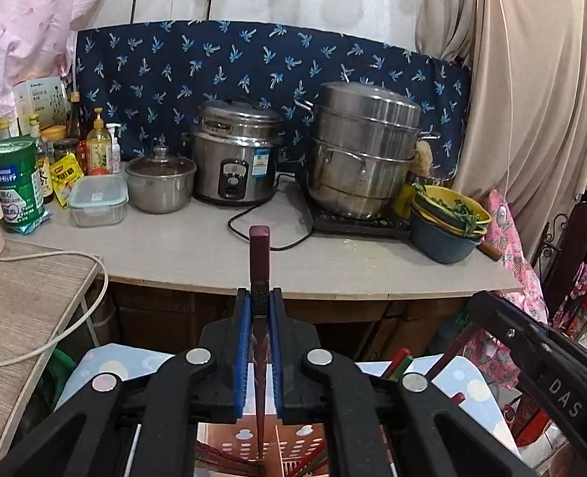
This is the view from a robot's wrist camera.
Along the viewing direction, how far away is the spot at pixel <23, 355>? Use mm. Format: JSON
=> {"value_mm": 263}
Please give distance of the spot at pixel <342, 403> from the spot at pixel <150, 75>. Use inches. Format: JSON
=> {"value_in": 41.9}
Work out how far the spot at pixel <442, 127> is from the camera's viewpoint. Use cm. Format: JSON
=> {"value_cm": 95.1}
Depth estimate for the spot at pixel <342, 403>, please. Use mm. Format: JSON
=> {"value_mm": 65}
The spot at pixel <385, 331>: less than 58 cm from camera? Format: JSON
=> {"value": false}
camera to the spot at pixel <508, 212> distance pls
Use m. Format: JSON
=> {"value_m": 0.937}
